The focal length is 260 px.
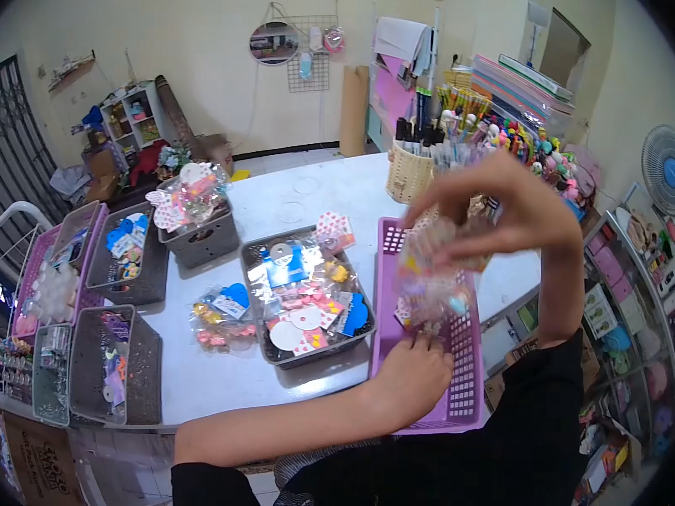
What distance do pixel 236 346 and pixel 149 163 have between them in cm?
203.4

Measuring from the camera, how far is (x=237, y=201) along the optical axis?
0.428m

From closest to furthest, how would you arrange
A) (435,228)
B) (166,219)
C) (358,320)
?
(435,228), (358,320), (166,219)

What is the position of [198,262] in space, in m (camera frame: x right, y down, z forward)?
(-0.198, 0.014, 0.333)

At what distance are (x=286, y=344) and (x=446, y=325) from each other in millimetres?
204

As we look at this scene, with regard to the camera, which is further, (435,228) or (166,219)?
(166,219)

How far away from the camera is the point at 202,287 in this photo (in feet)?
1.041

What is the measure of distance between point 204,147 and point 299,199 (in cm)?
198.3

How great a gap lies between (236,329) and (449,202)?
25.1 centimetres

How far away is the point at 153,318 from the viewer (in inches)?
11.23

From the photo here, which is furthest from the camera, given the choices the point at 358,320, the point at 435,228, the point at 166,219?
the point at 166,219

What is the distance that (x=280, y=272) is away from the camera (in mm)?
265

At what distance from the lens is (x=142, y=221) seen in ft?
0.966

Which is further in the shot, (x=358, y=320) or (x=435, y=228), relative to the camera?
(x=358, y=320)

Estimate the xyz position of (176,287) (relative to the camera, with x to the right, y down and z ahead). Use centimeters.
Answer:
(-22.8, 5.1, 31.8)

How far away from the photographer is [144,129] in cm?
154.3

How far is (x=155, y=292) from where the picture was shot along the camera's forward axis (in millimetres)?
279

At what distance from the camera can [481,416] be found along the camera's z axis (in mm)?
187

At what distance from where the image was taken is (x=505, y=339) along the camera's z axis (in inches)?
51.89

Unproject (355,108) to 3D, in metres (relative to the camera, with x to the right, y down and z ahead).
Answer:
(0.169, -1.279, 2.050)

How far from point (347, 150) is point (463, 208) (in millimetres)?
2346

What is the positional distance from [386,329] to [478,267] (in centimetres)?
16.4
